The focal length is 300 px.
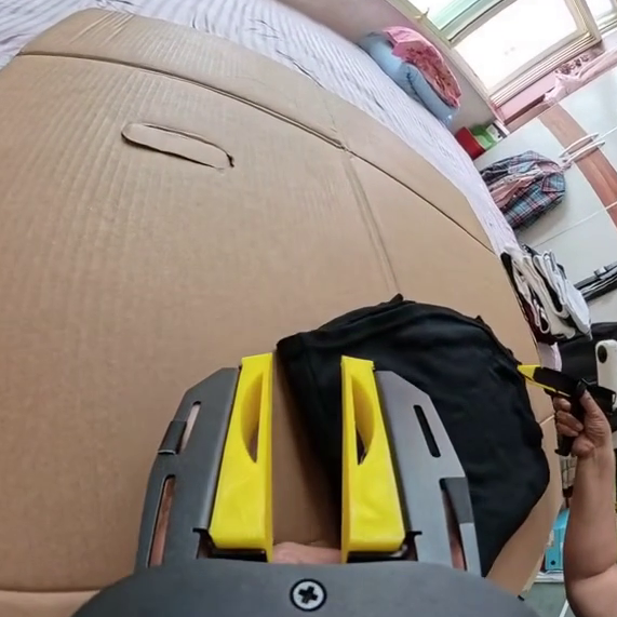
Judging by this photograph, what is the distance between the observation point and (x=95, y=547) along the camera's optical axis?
0.099 meters

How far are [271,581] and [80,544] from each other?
140mm

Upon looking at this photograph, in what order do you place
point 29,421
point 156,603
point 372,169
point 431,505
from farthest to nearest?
point 372,169
point 29,421
point 431,505
point 156,603

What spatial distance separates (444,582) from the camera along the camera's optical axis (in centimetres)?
3.9

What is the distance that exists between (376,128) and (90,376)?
2.608 feet

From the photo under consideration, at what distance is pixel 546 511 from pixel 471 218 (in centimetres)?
84.4

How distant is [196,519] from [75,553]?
0.122 meters

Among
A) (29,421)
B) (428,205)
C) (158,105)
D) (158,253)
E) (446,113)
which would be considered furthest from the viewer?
(446,113)

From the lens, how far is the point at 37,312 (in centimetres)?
13.7

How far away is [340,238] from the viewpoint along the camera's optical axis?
35.1cm

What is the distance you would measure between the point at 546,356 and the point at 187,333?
129.0cm

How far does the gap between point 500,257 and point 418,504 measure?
1221mm

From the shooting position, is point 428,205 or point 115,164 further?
point 428,205

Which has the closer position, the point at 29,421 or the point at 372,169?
the point at 29,421

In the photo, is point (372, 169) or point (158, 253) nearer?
point (158, 253)

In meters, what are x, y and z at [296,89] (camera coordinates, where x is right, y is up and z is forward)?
(-0.019, 0.434, 0.522)

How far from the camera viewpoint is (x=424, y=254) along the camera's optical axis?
19.04 inches

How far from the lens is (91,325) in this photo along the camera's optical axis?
15.5cm

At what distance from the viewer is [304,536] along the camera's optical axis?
0.167 m

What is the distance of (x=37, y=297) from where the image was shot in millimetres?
140

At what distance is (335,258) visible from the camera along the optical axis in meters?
0.326

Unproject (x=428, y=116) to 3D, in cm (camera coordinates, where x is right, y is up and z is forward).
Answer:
(71.8, 118.3, 159.2)

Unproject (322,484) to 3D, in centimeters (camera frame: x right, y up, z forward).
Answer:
(1.1, -12.6, 19.5)
